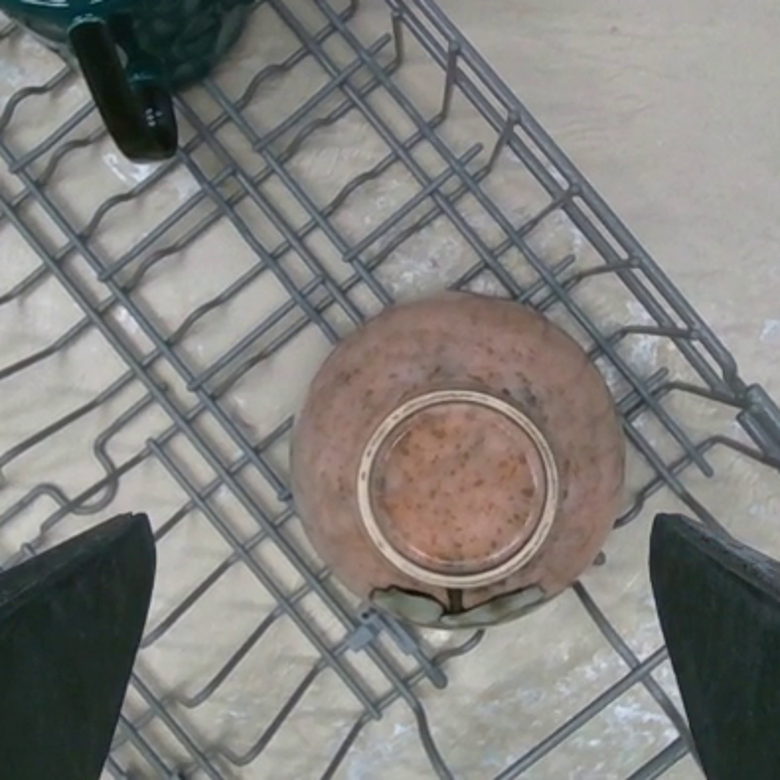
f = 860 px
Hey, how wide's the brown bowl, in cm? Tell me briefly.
11.6 cm, roughly.
